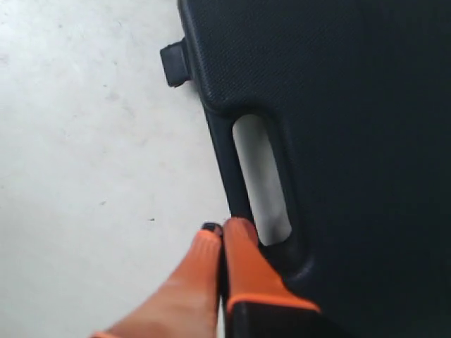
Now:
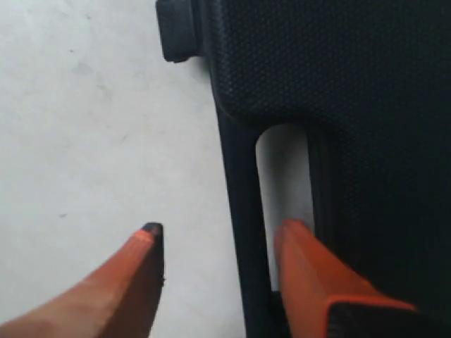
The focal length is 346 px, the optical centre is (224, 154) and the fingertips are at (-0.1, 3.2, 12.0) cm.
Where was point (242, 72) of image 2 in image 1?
[215, 81]
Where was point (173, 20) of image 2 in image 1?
[171, 61]
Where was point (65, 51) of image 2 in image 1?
[100, 86]
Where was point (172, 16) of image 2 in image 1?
[171, 58]
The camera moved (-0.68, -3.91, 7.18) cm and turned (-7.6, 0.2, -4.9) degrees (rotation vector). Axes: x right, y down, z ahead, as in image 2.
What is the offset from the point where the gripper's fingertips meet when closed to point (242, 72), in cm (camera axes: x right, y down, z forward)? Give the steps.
In image 1: (215, 81)
Lens distortion: small
With the camera's turn undone = (215, 81) rotated by (7.6, -0.2, 4.9) degrees = (222, 31)
Shift in y = 31 − 72 = -41 px
Pixels from centre = 31 − 154 = -123 px
Depth = (focal length × move down − pixels from centre × move ahead) ÷ shift = (346 × (-3.91) − (-123) × 7.18) ÷ (-41) = (-1352.86 − (-883.14)) ÷ (-41) = -469.72 ÷ (-41) = 11.5 cm
Right of the camera = (x − centre x) × depth ÷ focal length = (242 − 224) × 11.5 ÷ 346 = 0.6 cm
Down from the camera = (y − centre y) × depth ÷ focal length = (72 − 154) × 11.5 ÷ 346 = -2.7 cm
Offset = (right, down, depth) − fingertips = (0.6, -2.7, 11.5) − (-0.1, 3.2, 12.0) = (0.7, -5.9, -0.5) cm
Would the fingertips close on that exact spot? no
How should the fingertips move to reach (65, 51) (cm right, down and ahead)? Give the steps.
In image 1: (100, 86)
Lens distortion: small
With the camera's turn undone = (100, 86) rotated by (7.6, -0.2, 4.9) degrees = (102, 26)
Shift in x = 102 − 65 = 37 px
Pixels from centre = 102 − 224 = -122 px
Depth = (focal length × move right − pixels from centre × move ahead) ÷ shift = (346 × (-0.68) − (-122) × 7.18) ÷ 37 = (-235.28 − (-875.96)) ÷ 37 = 640.68 ÷ 37 = 17.3 cm
Right of the camera ≈ -7.8 cm
Down from the camera ≈ -5.1 cm
Offset = (right, down, depth) − fingertips = (-7.8, -5.1, 17.3) − (-0.1, 3.2, 12.0) = (-7.7, -8.3, 5.3) cm
Would the fingertips close on that exact spot? no
